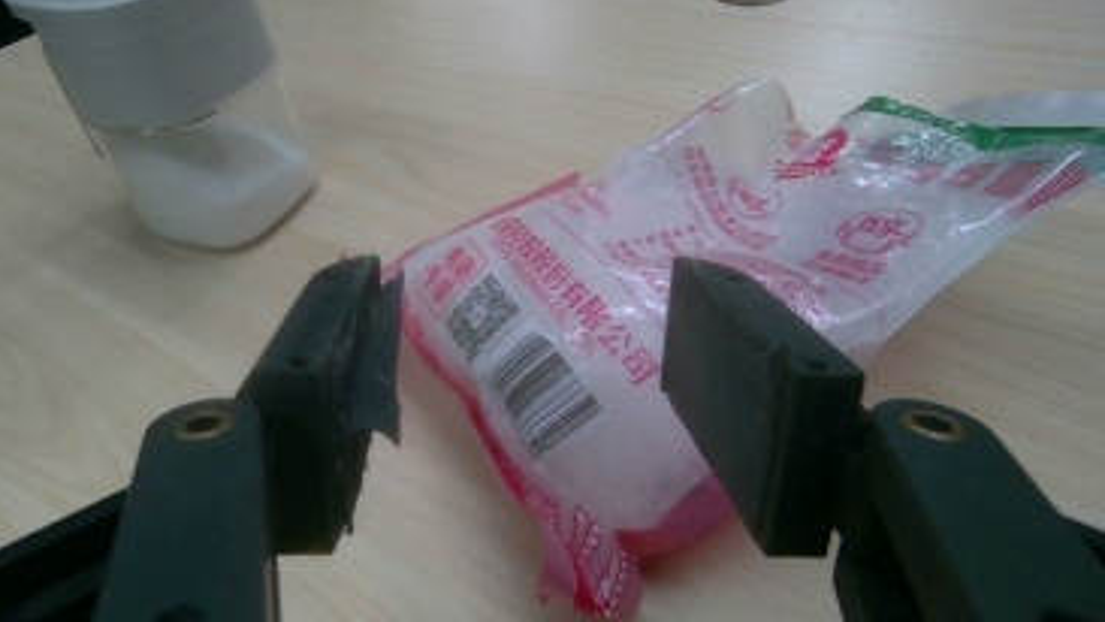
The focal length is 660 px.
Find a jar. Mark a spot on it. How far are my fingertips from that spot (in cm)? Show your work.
Where the fingertips would meet: pixel (515, 298), depth ≈ 11.2 cm
Jar: pixel (173, 92), depth ≈ 24.7 cm
Ahead = object depth - fingertip depth = 24.7 - 11.2 = 13.5 cm
Right of the fingertips ≈ -11.8 cm
Down from the fingertips ≈ -7.0 cm
Straight-line distance = √(ahead² + right² + down²) = √(13.5² + (-11.8)² + (-7.0)²) = 19.2 cm
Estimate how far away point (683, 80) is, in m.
0.364
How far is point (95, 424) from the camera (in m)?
0.238
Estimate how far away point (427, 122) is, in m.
0.367
